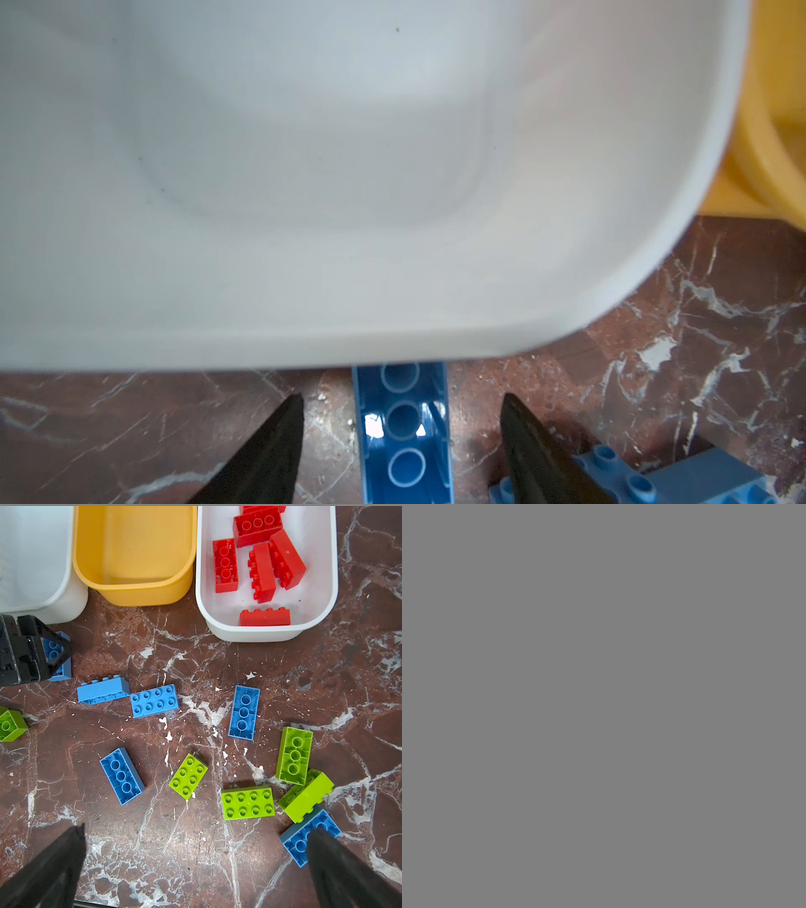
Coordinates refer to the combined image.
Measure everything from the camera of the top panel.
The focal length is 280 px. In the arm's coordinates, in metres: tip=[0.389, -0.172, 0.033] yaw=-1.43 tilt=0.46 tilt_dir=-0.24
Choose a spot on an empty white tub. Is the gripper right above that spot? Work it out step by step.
Empty white tub: at (392, 345)
Going straight down, the gripper lands at: (397, 409)
Offset right in the image ≈ -0.010 m
Offset up in the image ≈ 0.039 m
Image right, in the arm's axes = (cos(yaw), sin(yaw)) = (cos(-1.43), sin(-1.43)) = (0.140, -0.990)
Image up, in the arm's axes = (-sin(yaw), cos(yaw)) = (0.990, 0.140)
Move = offset right * image right + offset up * image up = -0.010 * (0.140, -0.990) + 0.039 * (0.990, 0.140) = (0.037, 0.015) m
Target = tip + move = (0.389, -0.172) + (0.037, 0.015) = (0.426, -0.157) m
Distance to move = sqrt(0.037^2 + 0.015^2) = 0.040 m
Lined up (within 0.02 m)? 0.040 >= 0.02, so no
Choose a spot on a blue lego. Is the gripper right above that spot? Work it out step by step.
Blue lego: at (403, 437)
Going straight down, the gripper lands at: (397, 409)
Offset right in the image ≈ 0.002 m
Offset up in the image ≈ -0.009 m
Image right, in the arm's axes = (cos(yaw), sin(yaw)) = (cos(-1.43), sin(-1.43)) = (0.140, -0.990)
Image up, in the arm's axes = (-sin(yaw), cos(yaw)) = (0.990, 0.140)
Move = offset right * image right + offset up * image up = 0.002 * (0.140, -0.990) + (-0.009) * (0.990, 0.140) = (-0.009, -0.003) m
Target = tip + move = (0.389, -0.172) + (-0.009, -0.003) = (0.380, -0.175) m
Distance to move = sqrt((-0.009)^2 + (-0.003)^2) = 0.009 m
Lined up (within 0.02 m)? 0.009 < 0.02, so yes
